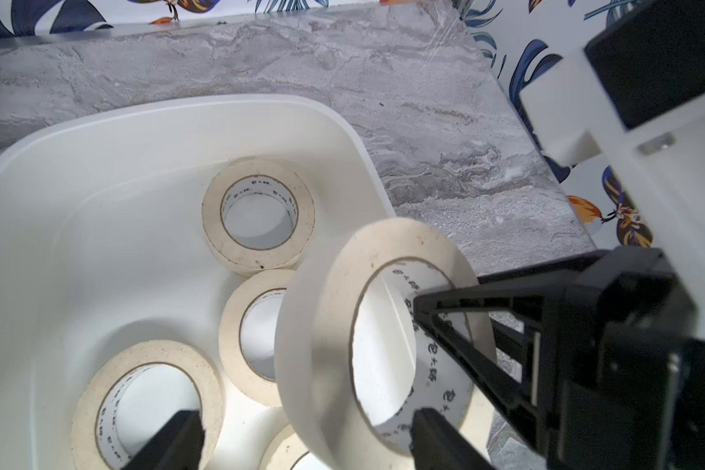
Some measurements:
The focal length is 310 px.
width across the tape roll at (251, 177) ... 12 cm
distance camera to the shallow off-white plastic storage box at (93, 271) ... 30 cm
the tape roll at (251, 177) camera range ... 33 cm
